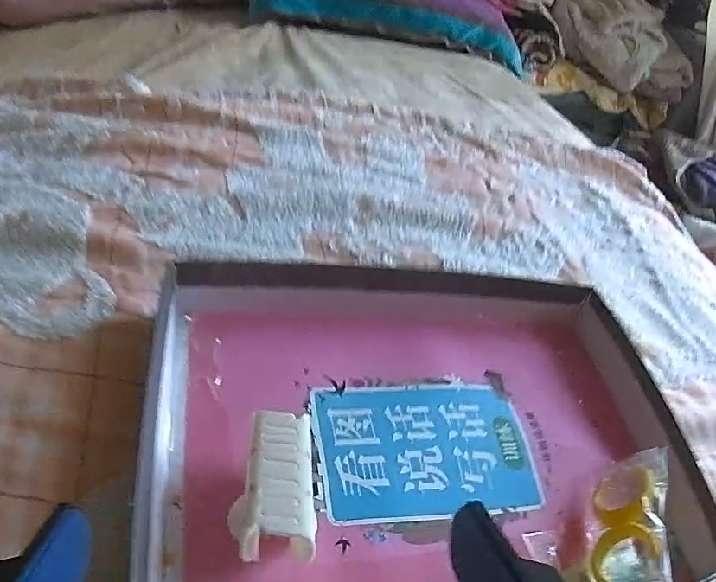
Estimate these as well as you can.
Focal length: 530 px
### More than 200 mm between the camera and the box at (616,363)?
yes

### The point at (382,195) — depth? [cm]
About 48.0 cm from the camera.

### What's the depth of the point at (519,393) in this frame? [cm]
Close to 32.4 cm.

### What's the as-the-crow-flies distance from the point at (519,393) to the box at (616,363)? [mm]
That's roughly 86 mm.

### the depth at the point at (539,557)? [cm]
It's about 23.5 cm away.

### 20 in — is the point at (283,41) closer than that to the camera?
no

